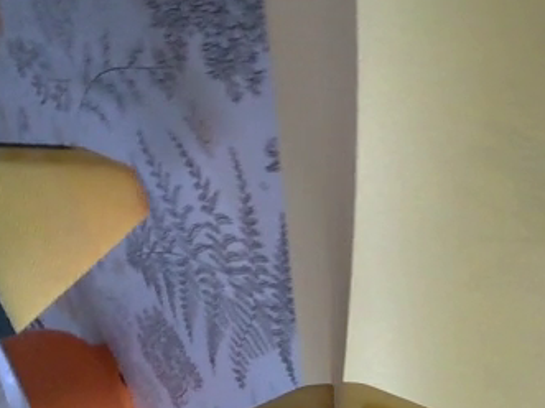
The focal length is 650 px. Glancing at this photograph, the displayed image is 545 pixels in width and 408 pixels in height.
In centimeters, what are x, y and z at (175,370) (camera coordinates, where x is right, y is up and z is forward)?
(-4.5, -7.8, 31.0)

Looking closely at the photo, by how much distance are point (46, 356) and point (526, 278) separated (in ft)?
1.07

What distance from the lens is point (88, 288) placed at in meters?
0.41

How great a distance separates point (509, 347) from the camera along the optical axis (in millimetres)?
123

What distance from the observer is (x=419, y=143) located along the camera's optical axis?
127 millimetres

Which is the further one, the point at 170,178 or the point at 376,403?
the point at 170,178

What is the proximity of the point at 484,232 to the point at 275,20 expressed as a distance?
73 millimetres

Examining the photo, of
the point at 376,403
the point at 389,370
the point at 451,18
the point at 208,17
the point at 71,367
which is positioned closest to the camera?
the point at 376,403

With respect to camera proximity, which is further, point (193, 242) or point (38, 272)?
point (193, 242)

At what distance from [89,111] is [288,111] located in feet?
0.54

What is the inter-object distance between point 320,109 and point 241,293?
0.297ft

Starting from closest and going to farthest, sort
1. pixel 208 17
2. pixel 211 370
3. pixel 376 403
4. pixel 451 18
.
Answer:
pixel 376 403
pixel 451 18
pixel 208 17
pixel 211 370

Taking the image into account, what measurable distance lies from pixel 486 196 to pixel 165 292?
7.67 inches

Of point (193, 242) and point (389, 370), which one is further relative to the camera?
point (193, 242)

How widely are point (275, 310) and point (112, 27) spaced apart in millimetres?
124

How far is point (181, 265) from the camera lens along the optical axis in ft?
0.85

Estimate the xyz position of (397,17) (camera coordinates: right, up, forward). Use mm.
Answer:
(24, 36, 121)

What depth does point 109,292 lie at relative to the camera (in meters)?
0.37

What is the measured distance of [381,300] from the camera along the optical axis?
0.15 metres

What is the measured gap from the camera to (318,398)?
0.09 meters

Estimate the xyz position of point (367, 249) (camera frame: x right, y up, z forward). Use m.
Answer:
(0.023, -0.011, 0.152)

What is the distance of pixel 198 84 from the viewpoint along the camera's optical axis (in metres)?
0.20

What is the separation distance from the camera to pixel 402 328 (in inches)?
5.93
